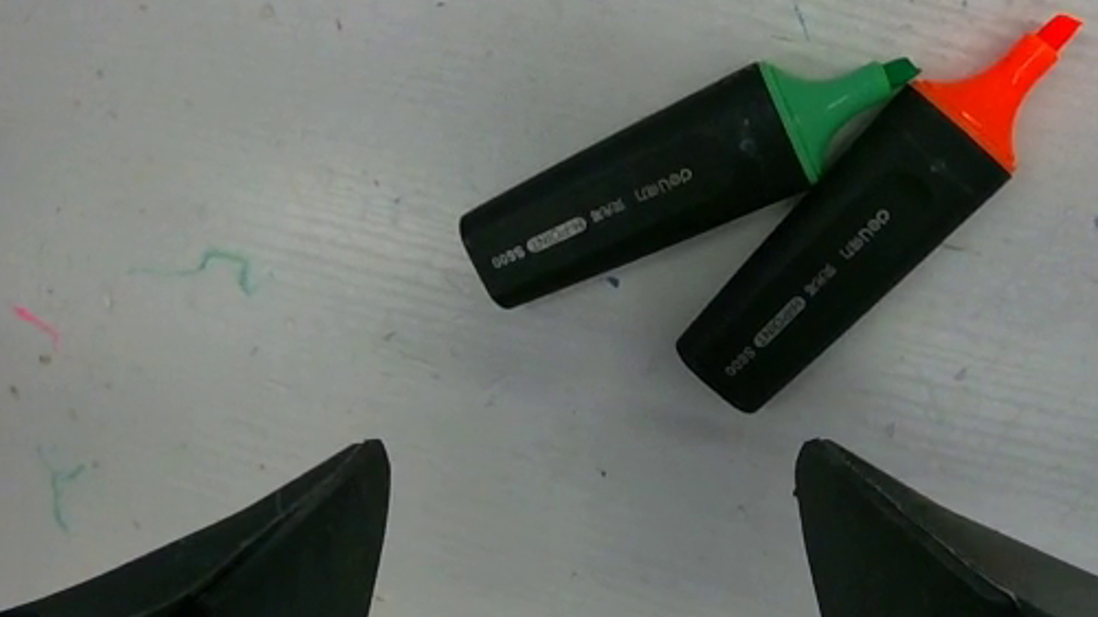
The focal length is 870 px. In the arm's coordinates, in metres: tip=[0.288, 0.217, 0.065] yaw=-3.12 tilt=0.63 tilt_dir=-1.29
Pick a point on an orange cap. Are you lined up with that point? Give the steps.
Orange cap: at (980, 104)
Spot straight below the gripper: (637, 333)
Gap right in the image ≈ 0.067 m
Gap up in the image ≈ 0.053 m
Image right, in the arm's axes = (cos(yaw), sin(yaw)) = (cos(-3.12), sin(-3.12)) = (-1.000, -0.022)
Image up, in the arm's axes = (-sin(yaw), cos(yaw)) = (0.022, -1.000)
Move = gap right × image right + gap up × image up = 0.067 × (-1.000, -0.022) + 0.053 × (0.022, -1.000) = (-0.066, -0.054) m
New position = tip + move = (0.288, 0.217) + (-0.066, -0.054) = (0.222, 0.163) m
Distance to move = √((-0.066)² + (-0.054)²) = 0.085 m
Lined up (within 0.02 m)? 0.085 ≥ 0.02, so no
